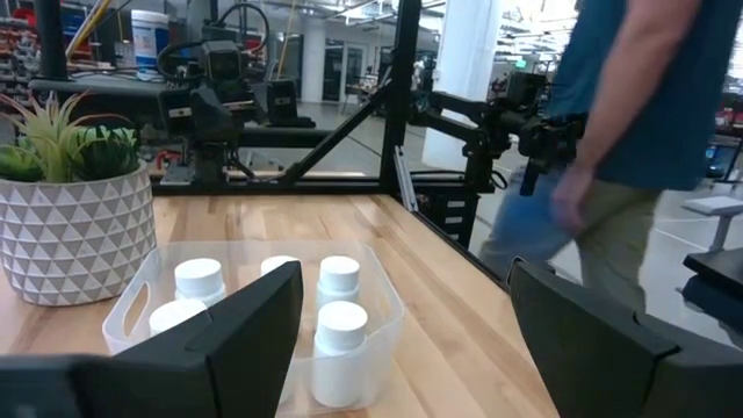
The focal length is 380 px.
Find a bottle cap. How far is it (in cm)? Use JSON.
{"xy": [341, 317], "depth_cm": 29.7}
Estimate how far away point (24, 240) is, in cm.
34.1
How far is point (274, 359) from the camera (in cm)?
8.4
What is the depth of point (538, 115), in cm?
91.5
